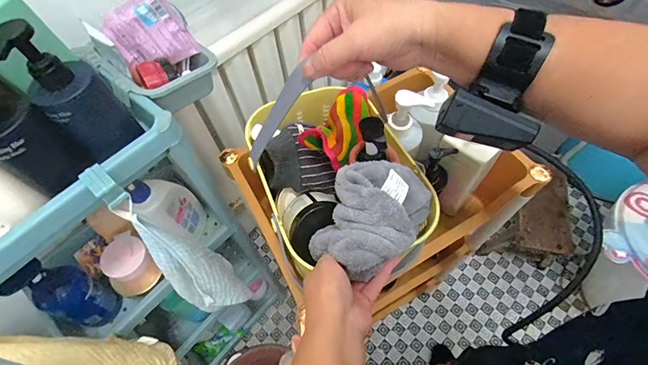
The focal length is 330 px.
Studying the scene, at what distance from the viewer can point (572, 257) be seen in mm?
1235

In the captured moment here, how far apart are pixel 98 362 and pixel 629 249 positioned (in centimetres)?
116.5

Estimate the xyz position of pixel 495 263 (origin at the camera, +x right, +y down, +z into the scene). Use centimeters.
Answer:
(64.6, 30.4, 126.2)

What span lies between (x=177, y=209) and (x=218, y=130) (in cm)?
29.0

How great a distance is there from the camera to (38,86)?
341 mm

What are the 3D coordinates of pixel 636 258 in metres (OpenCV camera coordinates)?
(0.783, 0.191, 0.838)

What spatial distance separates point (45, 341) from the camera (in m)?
0.42

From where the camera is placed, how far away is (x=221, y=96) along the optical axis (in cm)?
80.7

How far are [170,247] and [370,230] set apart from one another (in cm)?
30.8

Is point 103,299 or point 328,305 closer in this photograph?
point 328,305

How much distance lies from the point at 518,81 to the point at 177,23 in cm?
43.8

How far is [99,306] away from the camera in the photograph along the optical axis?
59.2 centimetres

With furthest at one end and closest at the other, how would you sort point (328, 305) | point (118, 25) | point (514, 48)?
point (118, 25), point (328, 305), point (514, 48)

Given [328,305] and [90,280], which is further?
[90,280]

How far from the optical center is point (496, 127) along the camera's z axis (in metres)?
0.26

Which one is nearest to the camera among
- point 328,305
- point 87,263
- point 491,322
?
point 328,305

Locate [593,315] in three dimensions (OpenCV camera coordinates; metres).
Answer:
(0.204, 0.100, 0.253)

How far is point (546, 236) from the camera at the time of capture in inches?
42.20

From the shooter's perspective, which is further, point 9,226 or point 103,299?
point 103,299

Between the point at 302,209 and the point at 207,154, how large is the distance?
1.680 feet

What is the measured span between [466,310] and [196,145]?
2.245ft

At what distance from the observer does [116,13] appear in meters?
0.43

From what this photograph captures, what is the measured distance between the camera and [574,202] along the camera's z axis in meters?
1.38
